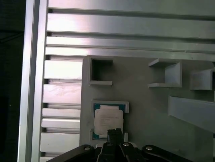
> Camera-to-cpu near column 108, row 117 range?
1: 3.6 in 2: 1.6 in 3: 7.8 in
3
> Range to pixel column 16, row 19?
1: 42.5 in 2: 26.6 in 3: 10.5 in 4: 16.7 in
1
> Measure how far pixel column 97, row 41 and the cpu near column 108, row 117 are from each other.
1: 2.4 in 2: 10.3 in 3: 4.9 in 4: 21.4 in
3
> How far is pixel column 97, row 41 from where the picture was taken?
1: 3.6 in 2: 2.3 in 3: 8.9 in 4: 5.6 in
3
